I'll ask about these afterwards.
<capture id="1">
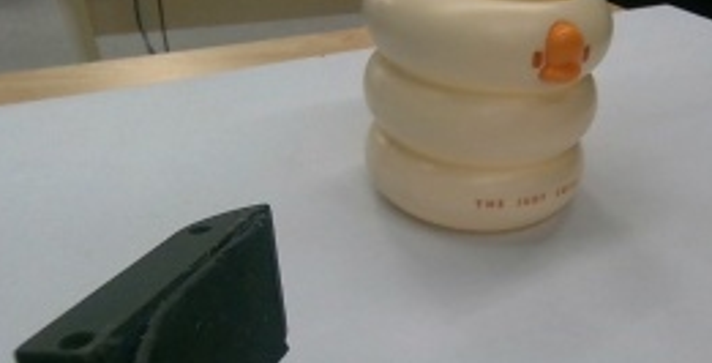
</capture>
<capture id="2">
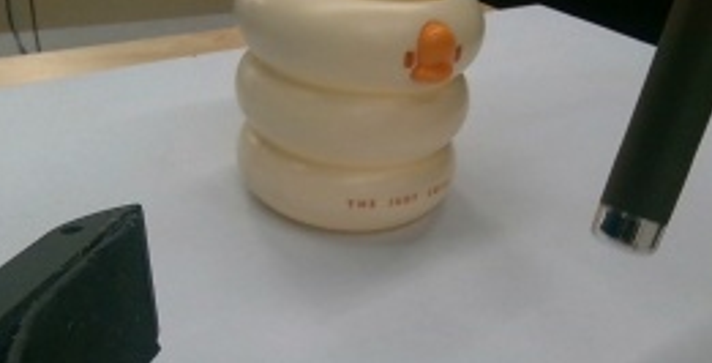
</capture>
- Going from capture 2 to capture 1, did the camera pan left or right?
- left
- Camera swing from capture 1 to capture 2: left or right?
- right
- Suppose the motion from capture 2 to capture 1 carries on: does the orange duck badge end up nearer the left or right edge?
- right
